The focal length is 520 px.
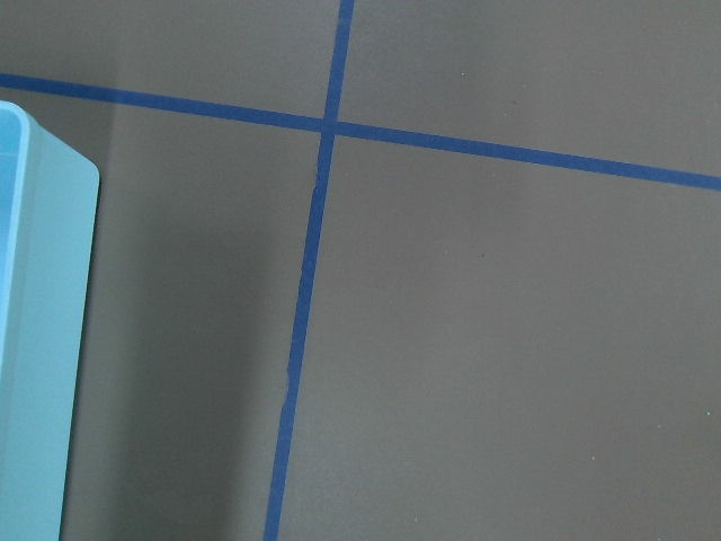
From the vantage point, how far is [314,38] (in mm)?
389

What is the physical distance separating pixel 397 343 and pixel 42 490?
25.7cm

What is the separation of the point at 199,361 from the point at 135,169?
0.486ft

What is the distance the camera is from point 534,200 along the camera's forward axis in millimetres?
395

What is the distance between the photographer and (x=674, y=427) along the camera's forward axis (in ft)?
1.31

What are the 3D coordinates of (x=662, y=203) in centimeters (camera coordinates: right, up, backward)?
(23.3, 5.0, -40.1)

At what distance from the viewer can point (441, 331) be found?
39.1 centimetres

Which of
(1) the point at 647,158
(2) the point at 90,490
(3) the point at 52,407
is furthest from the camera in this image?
(1) the point at 647,158

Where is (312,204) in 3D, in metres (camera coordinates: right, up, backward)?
(-0.036, 0.048, -0.387)

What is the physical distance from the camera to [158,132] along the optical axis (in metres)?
0.38

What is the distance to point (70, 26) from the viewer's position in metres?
0.38

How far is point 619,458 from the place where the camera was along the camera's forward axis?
396mm

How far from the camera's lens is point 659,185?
1.314ft

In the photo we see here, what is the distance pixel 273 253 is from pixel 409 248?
102 mm

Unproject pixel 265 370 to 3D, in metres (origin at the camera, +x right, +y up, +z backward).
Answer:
(-0.070, -0.075, -0.383)

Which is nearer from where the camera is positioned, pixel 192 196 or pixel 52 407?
pixel 52 407

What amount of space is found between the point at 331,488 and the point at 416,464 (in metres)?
0.07

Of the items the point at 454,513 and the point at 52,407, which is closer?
the point at 52,407

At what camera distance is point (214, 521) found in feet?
1.25

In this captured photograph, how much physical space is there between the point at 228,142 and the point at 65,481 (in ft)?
0.90

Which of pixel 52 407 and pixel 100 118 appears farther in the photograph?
pixel 100 118

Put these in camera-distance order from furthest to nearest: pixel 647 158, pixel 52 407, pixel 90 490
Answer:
pixel 647 158 > pixel 90 490 > pixel 52 407

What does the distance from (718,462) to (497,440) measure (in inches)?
6.91
